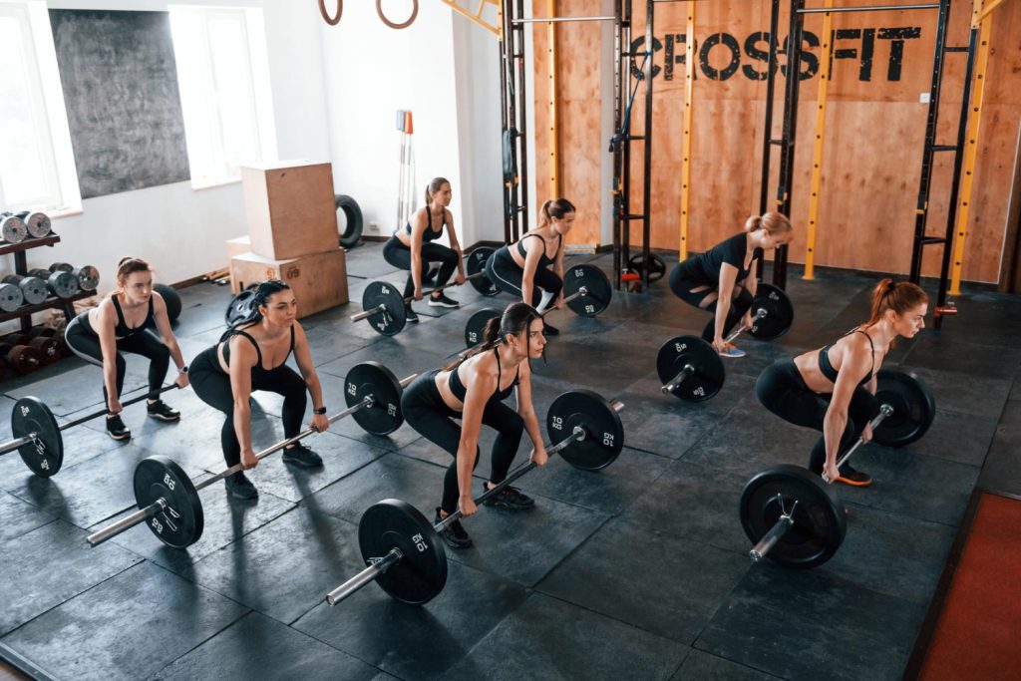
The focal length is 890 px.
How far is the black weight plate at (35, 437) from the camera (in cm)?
407.4
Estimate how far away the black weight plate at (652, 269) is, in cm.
714.3
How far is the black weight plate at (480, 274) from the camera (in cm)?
703.9
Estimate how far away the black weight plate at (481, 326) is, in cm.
546.1
